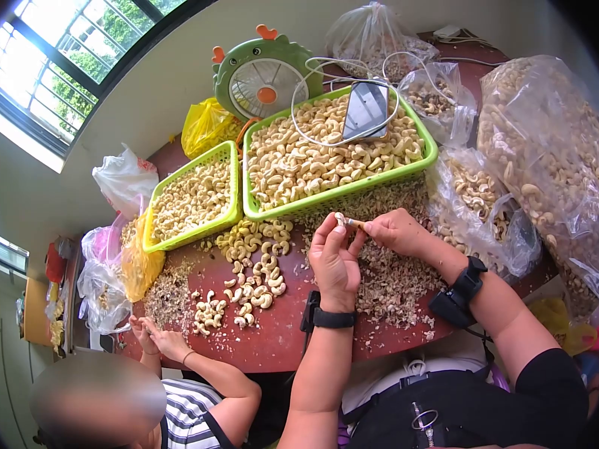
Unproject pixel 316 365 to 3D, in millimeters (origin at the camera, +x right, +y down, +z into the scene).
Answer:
(26, 199, 283)

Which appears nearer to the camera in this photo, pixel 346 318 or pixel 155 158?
pixel 346 318

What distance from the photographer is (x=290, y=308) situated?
1.286 feet

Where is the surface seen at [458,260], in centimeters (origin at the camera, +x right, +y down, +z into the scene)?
(22.2, 4.6, 26.1)

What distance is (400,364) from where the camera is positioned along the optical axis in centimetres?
34.1

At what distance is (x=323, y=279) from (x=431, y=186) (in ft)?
0.772

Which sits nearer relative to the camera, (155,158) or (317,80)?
(317,80)

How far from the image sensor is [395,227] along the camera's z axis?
29.7 centimetres

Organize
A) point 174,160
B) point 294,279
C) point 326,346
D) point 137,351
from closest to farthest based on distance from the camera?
point 326,346
point 294,279
point 137,351
point 174,160

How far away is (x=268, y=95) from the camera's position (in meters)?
0.458

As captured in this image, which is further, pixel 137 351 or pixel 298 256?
pixel 137 351

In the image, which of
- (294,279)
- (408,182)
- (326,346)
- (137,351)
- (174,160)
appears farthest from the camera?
(174,160)

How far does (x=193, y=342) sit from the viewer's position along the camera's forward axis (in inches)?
17.28

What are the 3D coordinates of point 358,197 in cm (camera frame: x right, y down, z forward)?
(10.6, -4.8, 40.3)

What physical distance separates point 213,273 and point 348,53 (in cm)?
72.1

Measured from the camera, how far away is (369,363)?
40.4 centimetres

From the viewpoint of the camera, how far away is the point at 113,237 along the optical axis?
2.279 feet

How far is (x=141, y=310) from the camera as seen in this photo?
542mm

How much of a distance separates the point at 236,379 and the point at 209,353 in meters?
0.105

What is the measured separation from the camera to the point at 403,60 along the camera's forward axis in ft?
1.545

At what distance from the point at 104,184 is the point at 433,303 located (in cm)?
103.5

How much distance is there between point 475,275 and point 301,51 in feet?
1.619

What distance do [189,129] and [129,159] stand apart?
1.134 feet
